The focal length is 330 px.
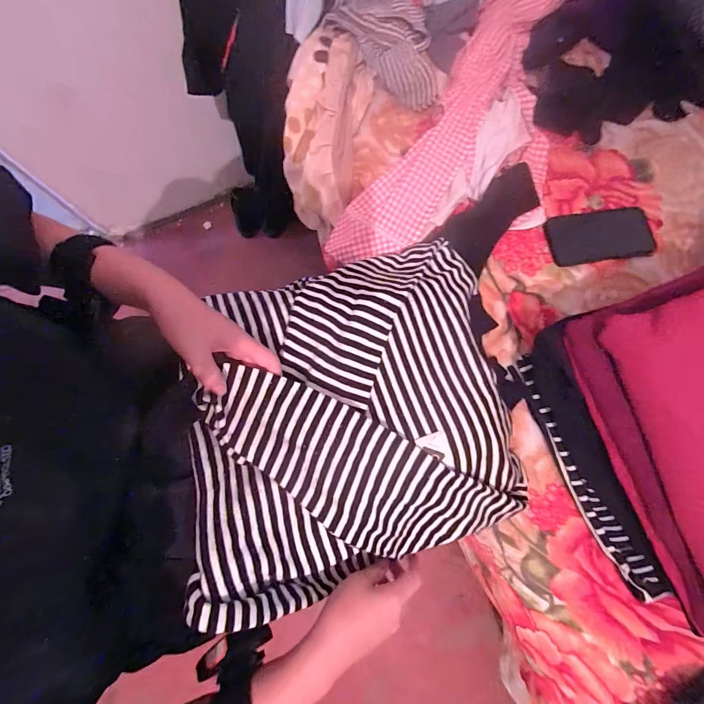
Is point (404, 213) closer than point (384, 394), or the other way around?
point (384, 394)

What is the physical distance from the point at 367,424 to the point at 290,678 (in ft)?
0.780

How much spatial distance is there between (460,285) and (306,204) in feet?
1.092

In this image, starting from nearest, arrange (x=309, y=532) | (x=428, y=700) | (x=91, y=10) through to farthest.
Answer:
1. (x=309, y=532)
2. (x=91, y=10)
3. (x=428, y=700)

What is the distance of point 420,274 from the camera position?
0.412 metres

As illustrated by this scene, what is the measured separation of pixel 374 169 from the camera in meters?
0.536

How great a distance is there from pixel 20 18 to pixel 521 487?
927mm

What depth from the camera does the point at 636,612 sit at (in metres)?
0.398

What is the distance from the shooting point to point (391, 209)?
19.47 inches

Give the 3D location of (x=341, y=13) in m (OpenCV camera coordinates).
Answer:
(-0.017, -0.525, 0.516)

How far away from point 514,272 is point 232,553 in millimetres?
496

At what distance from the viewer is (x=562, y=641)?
0.429m

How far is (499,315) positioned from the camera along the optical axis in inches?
18.43

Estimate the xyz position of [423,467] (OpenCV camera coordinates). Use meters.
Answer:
(0.076, 0.124, 0.356)

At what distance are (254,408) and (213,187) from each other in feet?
3.593

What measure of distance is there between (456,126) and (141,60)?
0.567 meters

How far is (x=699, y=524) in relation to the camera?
0.298 meters

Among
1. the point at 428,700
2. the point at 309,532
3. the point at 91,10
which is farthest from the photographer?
the point at 428,700

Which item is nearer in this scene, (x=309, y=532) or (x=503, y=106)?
(x=309, y=532)

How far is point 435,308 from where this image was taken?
15.99 inches

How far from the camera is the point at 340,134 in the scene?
0.515 meters

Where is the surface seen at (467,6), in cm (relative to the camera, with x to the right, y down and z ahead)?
(20.3, -60.8, 58.5)
